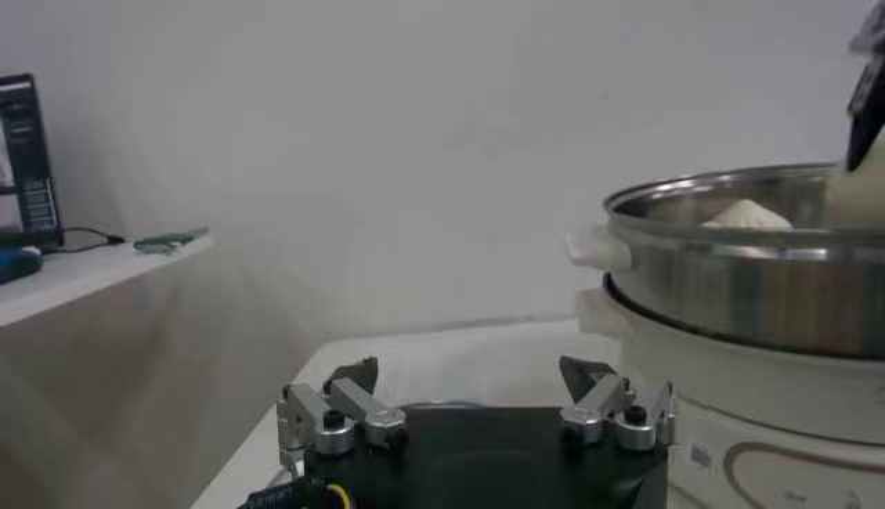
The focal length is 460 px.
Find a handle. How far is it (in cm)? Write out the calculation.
Pixel: (598, 249)
Edge pixels: (569, 258), (627, 244)
Span in the image = √((627 - 569)² + (258 - 244)²) = 60 px
Real span ≈ 4.4 cm
Depth = focal length · real span / span in the image = 460 · 4.4 / 60 = 33.7 cm
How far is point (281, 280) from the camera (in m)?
0.76
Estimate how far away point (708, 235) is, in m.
0.27
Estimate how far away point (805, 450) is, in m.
0.27
